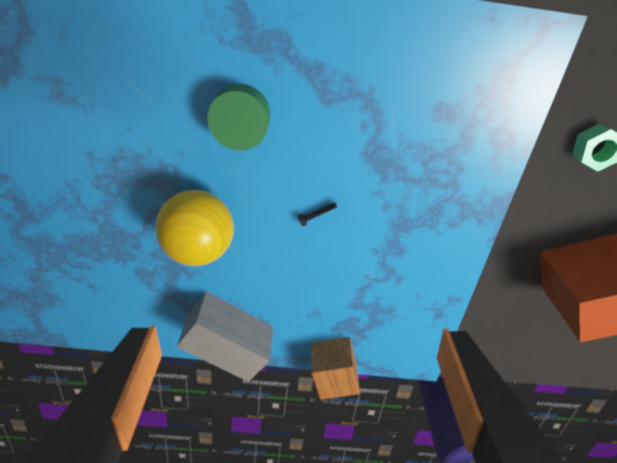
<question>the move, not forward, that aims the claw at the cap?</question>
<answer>40mm left and 26mm up</answer>
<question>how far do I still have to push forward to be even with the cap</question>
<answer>169mm</answer>
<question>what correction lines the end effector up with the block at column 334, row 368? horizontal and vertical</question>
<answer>26mm right and 188mm down</answer>
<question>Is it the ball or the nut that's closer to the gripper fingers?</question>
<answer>the ball</answer>
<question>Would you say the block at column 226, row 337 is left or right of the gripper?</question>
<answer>left</answer>
